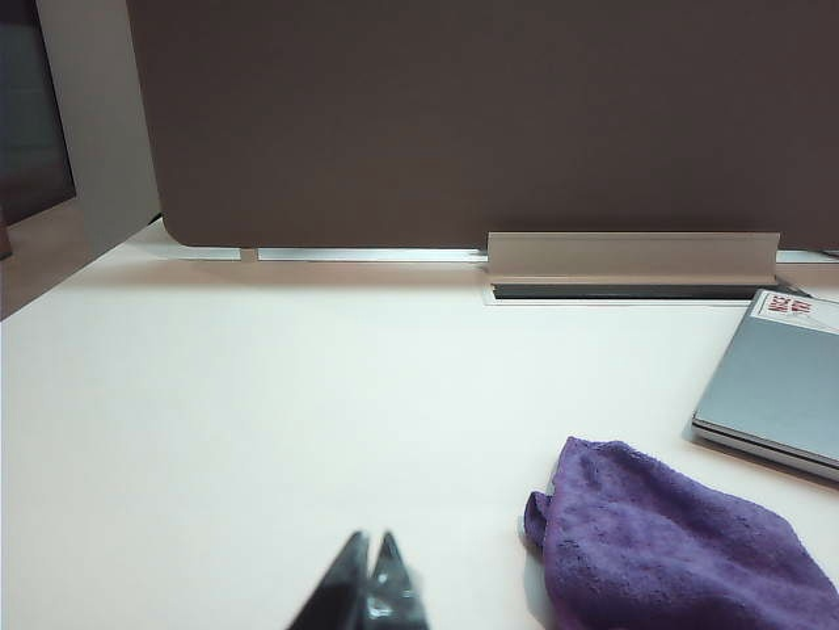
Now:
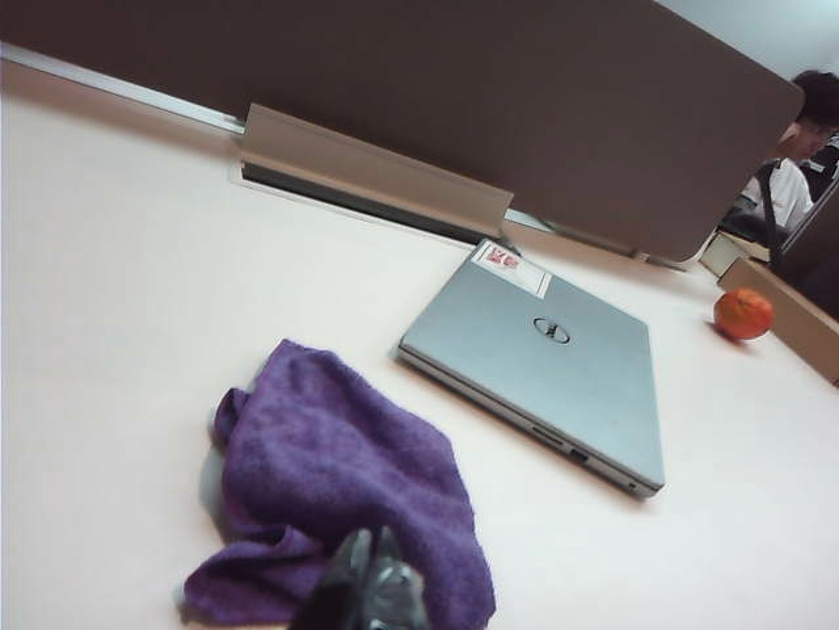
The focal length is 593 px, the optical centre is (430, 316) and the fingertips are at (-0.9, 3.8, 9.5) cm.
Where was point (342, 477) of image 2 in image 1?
[670, 572]
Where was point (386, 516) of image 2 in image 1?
[732, 611]
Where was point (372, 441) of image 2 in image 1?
[693, 531]
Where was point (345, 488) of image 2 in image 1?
[676, 584]
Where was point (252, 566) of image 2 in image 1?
out of view
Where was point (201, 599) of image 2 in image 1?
out of view
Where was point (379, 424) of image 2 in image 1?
[695, 511]
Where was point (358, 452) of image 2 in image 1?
[680, 544]
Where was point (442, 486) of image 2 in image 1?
[793, 575]
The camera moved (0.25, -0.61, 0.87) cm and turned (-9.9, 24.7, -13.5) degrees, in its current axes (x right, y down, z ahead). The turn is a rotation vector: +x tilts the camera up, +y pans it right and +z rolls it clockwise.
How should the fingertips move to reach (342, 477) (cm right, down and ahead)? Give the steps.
Same point in image 1: (670, 572)
Lens distortion: small, but the shift is too small to rely on once the turn is undone
Depth by eye ~ 28.8 cm
Right of the camera = (x - centre x) * depth / focal length = (342 - 430) * 28.8 / 593 = -4.3 cm
Down from the camera = (y - centre y) * depth / focal length = (477 - 316) * 28.8 / 593 = 7.8 cm
Offset = (right, down, depth) - fingertips = (-4.3, 7.8, 28.8) - (-0.9, 3.8, 9.5) = (-3.4, 4.0, 19.3) cm
Between the fingers? no
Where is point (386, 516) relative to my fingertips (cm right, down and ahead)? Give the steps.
Same point in image 1: (732, 611)
Lens distortion: small
With the camera's turn undone = (732, 611) rotated by (9.9, -24.7, 13.5) degrees = (393, 497)
Parallax in y = 497 - 516 = -19 px
Pixels from centre = 497 - 316 = 181 px
Depth = (focal length * move down - pixels from centre * move ahead) / parallax = (593 * (-0.61) - 181 * 0.87) / (-19) = (-361.73 - 157.47) / (-19) = -519.2 / (-19) = 27.3 cm
Right of the camera = (x - centre x) * depth / focal length = (386 - 430) * 27.3 / 593 = -2.0 cm
Down from the camera = (y - centre y) * depth / focal length = (516 - 316) * 27.3 / 593 = 9.2 cm
Offset = (right, down, depth) - fingertips = (-2.0, 9.2, 27.3) - (-0.9, 3.8, 9.5) = (-1.1, 5.4, 17.8) cm
Between the fingers? no
